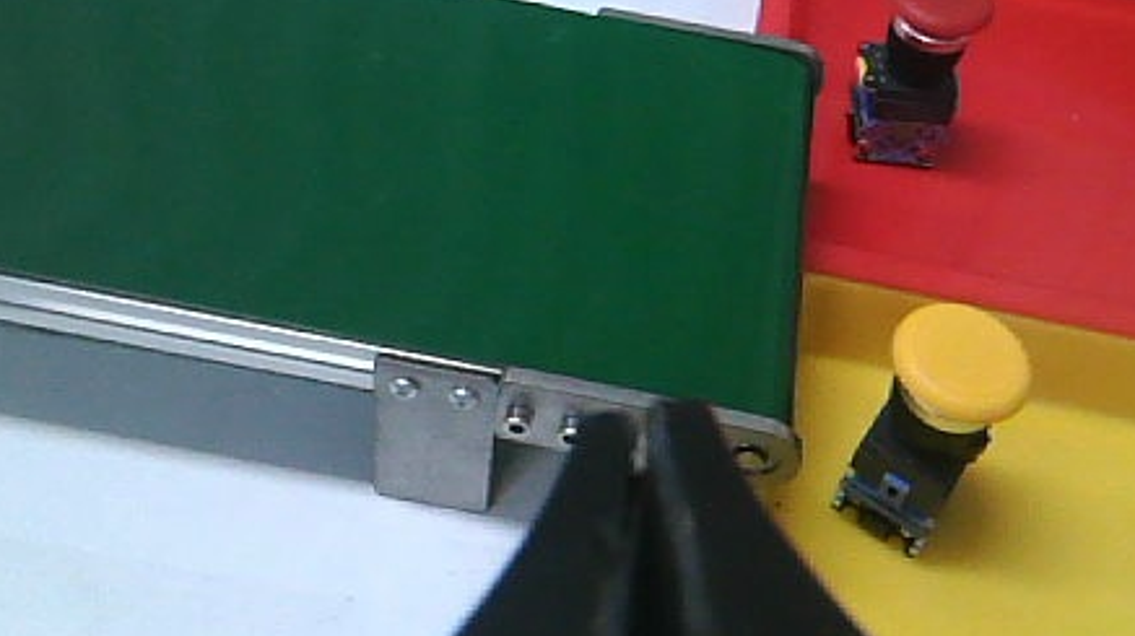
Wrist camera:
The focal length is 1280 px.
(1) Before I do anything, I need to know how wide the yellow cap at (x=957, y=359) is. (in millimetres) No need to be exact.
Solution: 36
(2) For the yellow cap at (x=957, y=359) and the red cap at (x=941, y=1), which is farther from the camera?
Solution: red cap
